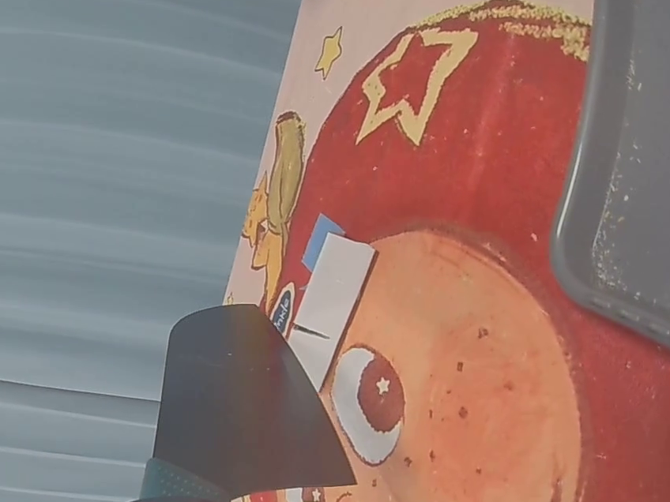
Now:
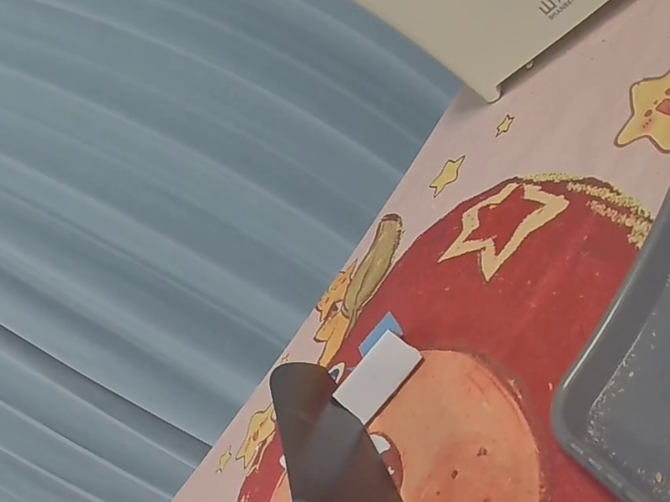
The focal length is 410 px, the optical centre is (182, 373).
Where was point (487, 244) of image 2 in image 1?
[401, 107]
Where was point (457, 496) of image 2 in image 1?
[472, 390]
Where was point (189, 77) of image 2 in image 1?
[35, 56]
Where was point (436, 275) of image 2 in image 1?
[358, 158]
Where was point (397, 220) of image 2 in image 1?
[293, 117]
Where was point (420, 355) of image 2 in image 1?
[372, 248]
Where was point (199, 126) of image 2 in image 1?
[63, 100]
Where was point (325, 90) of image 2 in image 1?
[176, 18]
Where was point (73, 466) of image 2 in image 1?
[76, 477]
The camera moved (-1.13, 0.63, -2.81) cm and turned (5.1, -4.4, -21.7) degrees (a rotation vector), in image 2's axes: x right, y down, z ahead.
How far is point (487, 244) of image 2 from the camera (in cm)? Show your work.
In image 1: (401, 107)
Lens distortion: too large to triangulate
Estimated depth ≈ 20.6 cm
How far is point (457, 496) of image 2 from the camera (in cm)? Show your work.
In image 1: (472, 390)
Lens distortion: too large to triangulate
Estimated depth ≈ 15.1 cm
